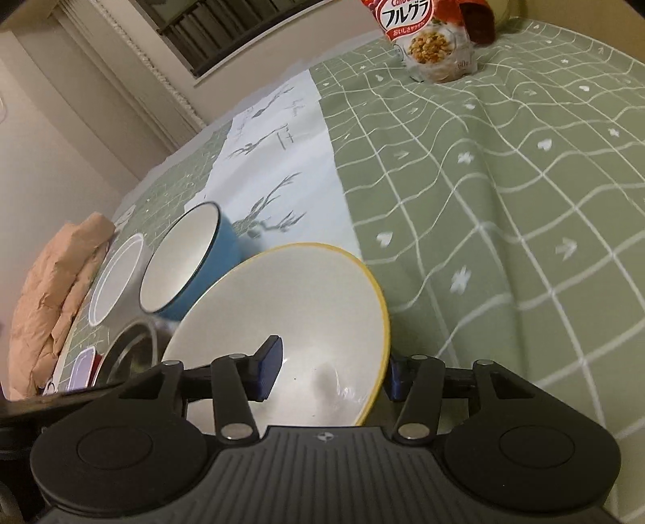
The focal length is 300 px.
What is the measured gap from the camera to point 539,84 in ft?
0.797

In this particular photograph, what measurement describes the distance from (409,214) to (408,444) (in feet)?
0.696

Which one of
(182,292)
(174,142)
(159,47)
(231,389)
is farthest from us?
(174,142)

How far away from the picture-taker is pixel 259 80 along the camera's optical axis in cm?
174.7

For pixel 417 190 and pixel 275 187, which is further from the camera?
pixel 275 187

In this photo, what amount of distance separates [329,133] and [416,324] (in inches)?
13.52

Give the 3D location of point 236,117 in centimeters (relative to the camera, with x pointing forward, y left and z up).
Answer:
(87.8, 29.8, 51.8)

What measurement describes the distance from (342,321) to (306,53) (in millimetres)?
2101

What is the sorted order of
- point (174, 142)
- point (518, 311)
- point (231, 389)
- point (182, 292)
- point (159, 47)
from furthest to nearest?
1. point (174, 142)
2. point (159, 47)
3. point (182, 292)
4. point (518, 311)
5. point (231, 389)

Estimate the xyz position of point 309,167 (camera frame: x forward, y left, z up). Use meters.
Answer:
(0.379, 0.022, 0.139)

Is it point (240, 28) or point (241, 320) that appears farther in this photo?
point (240, 28)

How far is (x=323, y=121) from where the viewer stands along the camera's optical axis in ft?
1.495

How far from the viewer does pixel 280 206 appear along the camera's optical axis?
1.157ft

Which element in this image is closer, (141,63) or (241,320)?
(241,320)

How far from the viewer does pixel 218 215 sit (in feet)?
0.915

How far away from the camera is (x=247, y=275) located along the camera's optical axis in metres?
0.177

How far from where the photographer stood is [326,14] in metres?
1.411

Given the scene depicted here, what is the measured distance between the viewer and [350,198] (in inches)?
11.55

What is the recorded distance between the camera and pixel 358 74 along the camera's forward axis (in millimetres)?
555

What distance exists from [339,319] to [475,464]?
0.351ft

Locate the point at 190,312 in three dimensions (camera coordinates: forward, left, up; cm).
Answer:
(17.6, 8.6, -2.5)

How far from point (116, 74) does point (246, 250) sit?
2331mm

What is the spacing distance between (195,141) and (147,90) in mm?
1180
